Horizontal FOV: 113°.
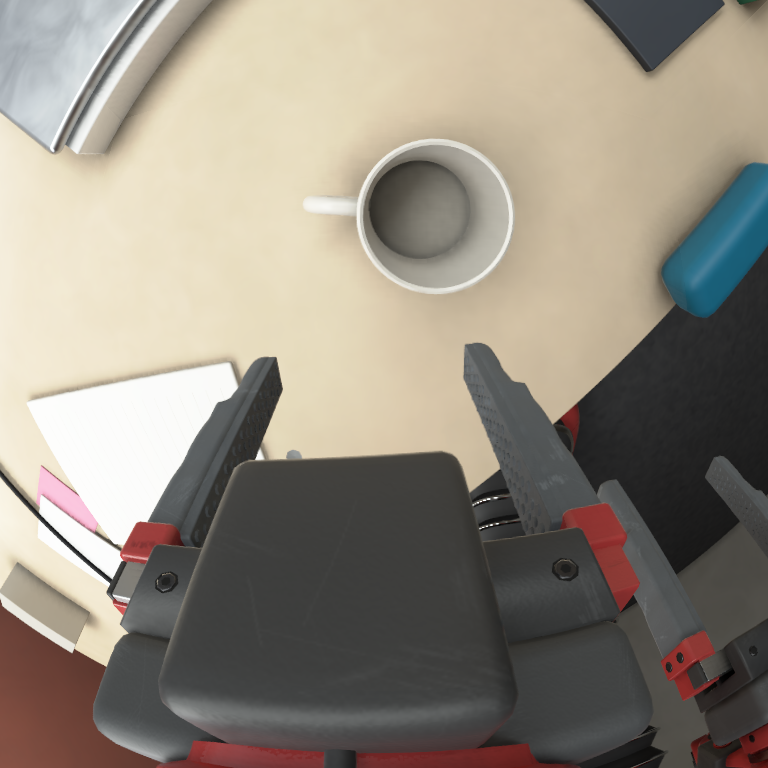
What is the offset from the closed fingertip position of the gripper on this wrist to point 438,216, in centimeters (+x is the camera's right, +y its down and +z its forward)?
(4.8, -12.3, 11.4)

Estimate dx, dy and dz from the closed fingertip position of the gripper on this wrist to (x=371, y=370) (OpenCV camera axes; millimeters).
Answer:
(-6, -5, 183)

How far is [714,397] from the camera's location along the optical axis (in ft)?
4.143

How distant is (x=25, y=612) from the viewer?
501mm

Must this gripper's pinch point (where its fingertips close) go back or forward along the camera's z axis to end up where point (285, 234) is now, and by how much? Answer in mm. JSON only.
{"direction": "forward", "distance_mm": 123}

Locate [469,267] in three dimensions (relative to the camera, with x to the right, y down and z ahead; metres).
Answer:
(0.054, -0.074, 0.236)

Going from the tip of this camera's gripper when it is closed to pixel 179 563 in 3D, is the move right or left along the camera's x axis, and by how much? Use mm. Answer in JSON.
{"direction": "left", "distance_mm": 31}

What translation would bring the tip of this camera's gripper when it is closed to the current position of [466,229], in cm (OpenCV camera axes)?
(7.1, -11.4, 11.8)

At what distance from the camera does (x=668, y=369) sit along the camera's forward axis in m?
1.194

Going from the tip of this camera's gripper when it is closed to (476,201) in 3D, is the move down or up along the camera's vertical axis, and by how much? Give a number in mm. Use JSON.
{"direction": "up", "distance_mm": 126}

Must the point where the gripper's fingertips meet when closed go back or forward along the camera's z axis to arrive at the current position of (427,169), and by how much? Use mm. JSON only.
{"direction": "forward", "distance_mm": 96}

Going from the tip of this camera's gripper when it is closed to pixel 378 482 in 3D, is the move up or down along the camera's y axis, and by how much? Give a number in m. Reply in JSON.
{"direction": "down", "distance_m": 0.019}

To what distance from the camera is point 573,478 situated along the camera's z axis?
0.281ft

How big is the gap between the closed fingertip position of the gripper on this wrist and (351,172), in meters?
0.187

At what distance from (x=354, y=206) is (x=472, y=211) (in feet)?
0.367

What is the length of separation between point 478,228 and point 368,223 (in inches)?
3.09

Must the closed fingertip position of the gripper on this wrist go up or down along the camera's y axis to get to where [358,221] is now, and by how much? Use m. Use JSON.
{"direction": "up", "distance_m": 0.082}

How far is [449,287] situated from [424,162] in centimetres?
11.9

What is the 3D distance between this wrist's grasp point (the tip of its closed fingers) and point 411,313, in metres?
0.169

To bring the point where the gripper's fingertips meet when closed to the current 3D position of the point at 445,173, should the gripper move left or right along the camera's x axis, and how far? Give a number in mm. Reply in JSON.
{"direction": "right", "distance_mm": 53}
